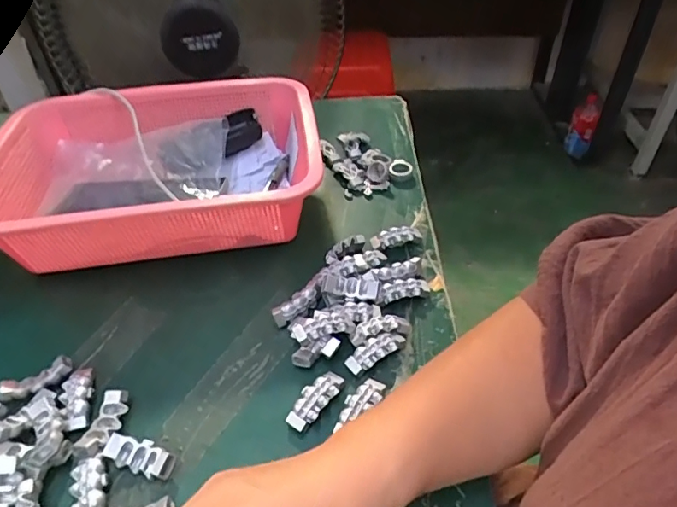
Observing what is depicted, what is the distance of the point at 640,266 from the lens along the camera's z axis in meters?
0.238

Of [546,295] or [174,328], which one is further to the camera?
[174,328]

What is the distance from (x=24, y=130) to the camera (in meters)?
0.518

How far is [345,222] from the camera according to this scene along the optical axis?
502 mm

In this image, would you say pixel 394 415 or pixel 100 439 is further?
pixel 100 439

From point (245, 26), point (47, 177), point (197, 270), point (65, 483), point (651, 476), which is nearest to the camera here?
point (651, 476)

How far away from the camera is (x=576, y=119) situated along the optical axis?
1.654 m

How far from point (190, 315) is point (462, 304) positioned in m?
1.030

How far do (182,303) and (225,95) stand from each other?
249 mm

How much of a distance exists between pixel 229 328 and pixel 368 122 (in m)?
0.333

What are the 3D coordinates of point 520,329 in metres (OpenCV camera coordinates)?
(0.116, 0.049, 0.318)

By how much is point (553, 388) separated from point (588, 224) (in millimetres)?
123

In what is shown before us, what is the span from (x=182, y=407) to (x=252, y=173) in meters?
0.253

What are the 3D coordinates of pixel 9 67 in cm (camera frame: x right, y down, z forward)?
(-34.9, -19.8, 55.3)

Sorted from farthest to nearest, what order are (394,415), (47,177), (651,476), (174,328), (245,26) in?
(245,26) → (47,177) → (174,328) → (394,415) → (651,476)

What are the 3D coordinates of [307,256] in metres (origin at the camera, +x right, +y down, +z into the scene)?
(-0.029, 0.003, 0.478)

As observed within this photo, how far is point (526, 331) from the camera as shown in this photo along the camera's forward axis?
316mm

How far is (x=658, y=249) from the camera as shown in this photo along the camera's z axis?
9.09 inches

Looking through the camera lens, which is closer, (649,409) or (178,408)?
(649,409)

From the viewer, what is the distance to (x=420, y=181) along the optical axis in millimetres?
531

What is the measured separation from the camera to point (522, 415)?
0.976 feet

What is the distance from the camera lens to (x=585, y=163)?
5.344ft

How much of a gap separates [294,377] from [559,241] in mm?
210
